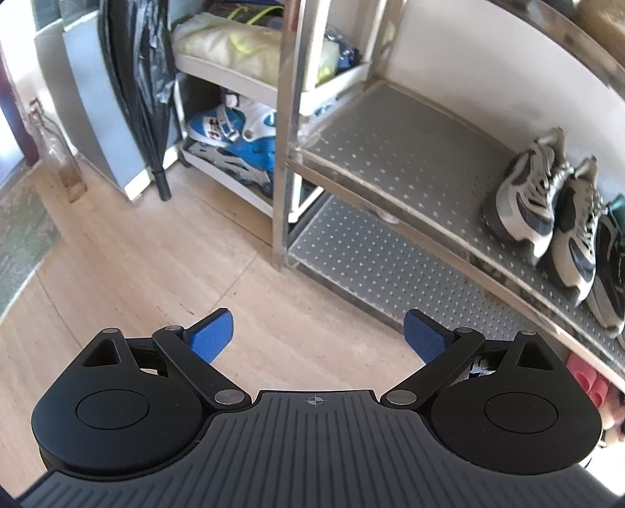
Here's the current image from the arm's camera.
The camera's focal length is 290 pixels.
pixel of the metal shoe rack - x=391, y=156
white plastic rack (x, y) - x=236, y=86
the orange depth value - Not in this picture
